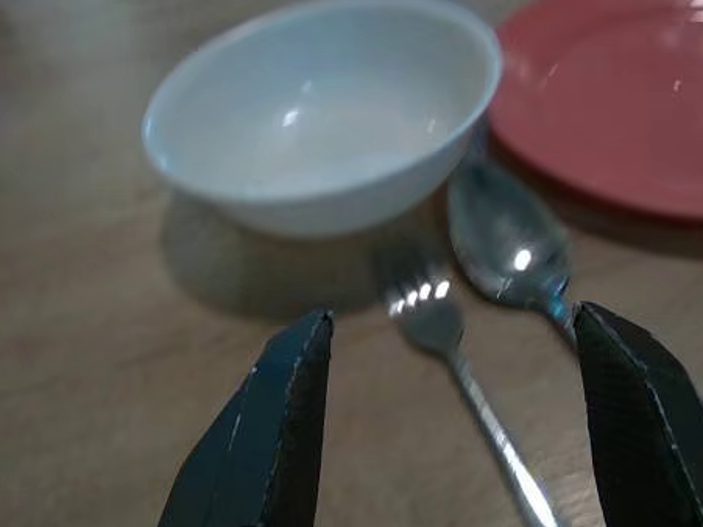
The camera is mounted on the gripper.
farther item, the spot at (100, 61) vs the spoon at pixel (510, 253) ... spot at (100, 61)
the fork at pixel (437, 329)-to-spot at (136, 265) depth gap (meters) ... 0.059
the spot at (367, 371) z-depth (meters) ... 0.225
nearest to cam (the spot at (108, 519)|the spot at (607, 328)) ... spot at (607, 328)
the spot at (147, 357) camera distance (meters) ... 0.250
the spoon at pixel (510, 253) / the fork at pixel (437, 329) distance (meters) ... 0.041
